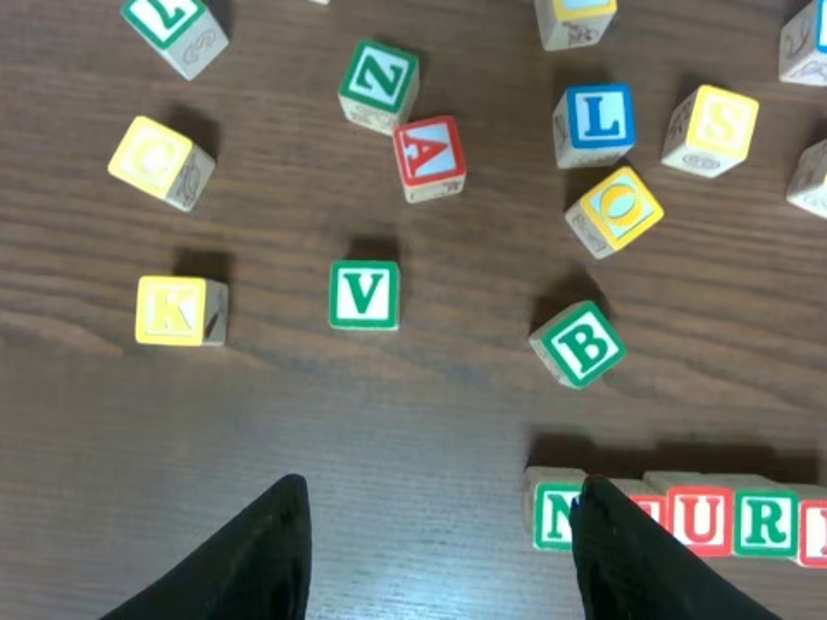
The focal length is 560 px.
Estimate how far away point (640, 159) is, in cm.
28.8
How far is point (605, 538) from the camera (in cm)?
7.7
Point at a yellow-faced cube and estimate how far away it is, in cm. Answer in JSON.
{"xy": [180, 302], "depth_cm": 24.8}
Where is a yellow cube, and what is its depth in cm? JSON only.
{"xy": [615, 212], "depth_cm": 25.6}
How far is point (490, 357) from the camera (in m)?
0.28
